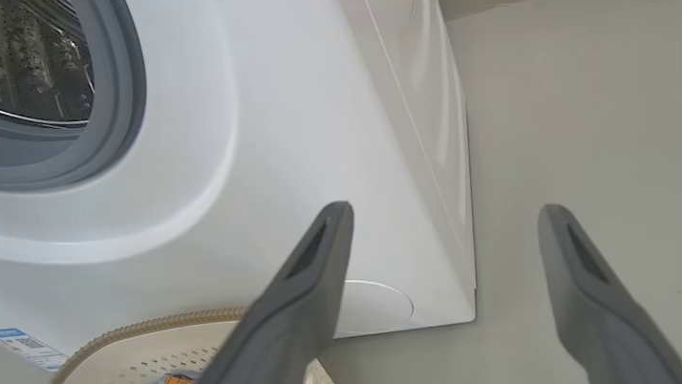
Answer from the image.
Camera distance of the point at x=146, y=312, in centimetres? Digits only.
52.5
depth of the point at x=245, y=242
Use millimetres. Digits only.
414
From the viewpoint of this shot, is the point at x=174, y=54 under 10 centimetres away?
Nope
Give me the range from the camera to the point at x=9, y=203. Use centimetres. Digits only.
45.2
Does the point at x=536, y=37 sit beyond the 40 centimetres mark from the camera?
Yep
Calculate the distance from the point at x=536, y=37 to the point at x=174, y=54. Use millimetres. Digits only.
688
